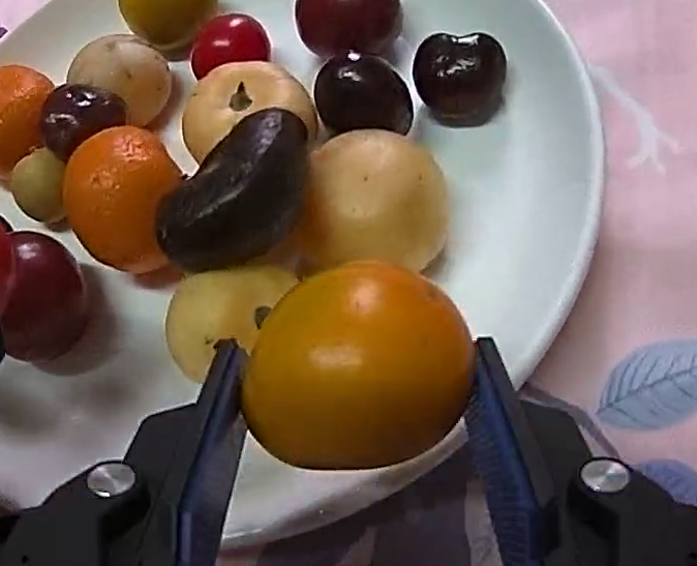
Tell me the distance from the viewpoint to pixel (190, 560).
7.4 cm
Depth estimate for pixel (153, 308), please.
19.8 cm
What depth would a depth sensor at the camera report for pixel (264, 305)?
15.6 cm
What's the distance from my viewpoint to pixel (501, 443)?
9.0 cm
Say how far pixel (648, 397) is from pixel (190, 560).
13.6 cm
Depth of pixel (648, 397) from the viewer?
16.3 cm
camera to pixel (206, 337) distance pls
15.0 cm
